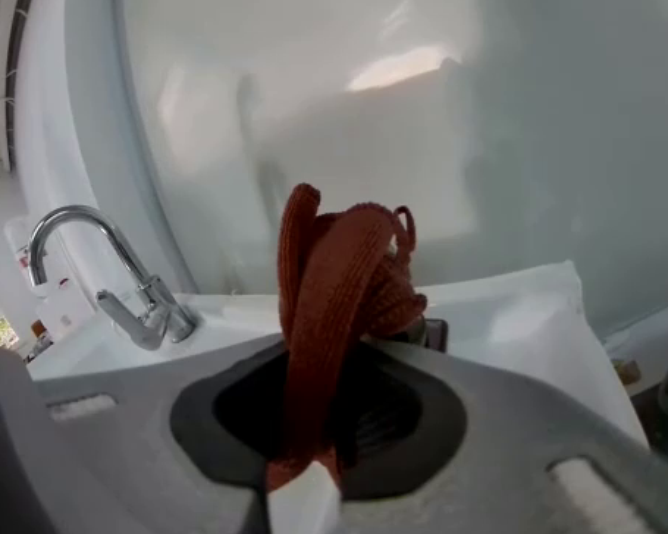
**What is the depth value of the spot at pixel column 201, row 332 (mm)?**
Estimated at 320mm.

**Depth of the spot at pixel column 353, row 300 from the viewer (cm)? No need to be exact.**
The camera is 7cm from the spot at pixel column 353, row 300.

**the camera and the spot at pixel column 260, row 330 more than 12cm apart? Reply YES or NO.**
YES

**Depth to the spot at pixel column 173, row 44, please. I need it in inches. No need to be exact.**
Roughly 10in from the viewpoint.

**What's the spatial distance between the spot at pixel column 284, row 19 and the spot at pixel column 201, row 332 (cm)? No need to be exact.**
Roughly 52cm in a straight line.

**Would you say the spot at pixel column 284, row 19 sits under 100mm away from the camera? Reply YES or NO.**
NO

